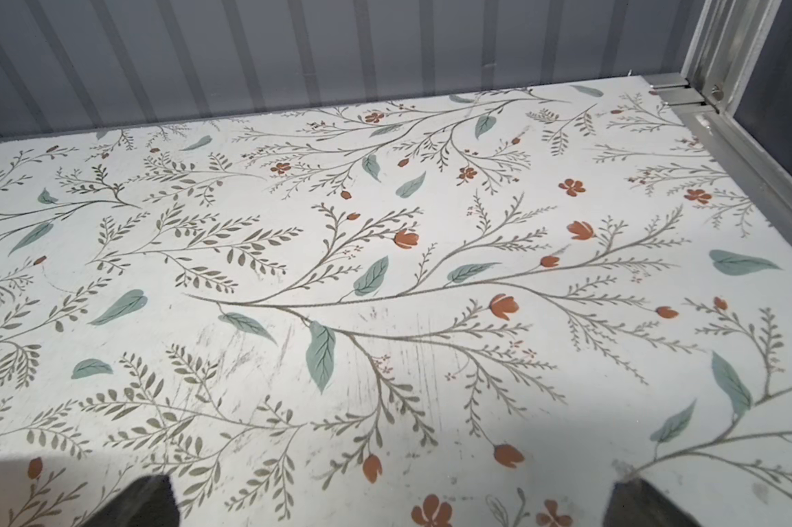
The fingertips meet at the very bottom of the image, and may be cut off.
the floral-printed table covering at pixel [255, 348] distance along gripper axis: 5 inches
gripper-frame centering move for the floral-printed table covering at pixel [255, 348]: left 3 inches, then down 3 inches
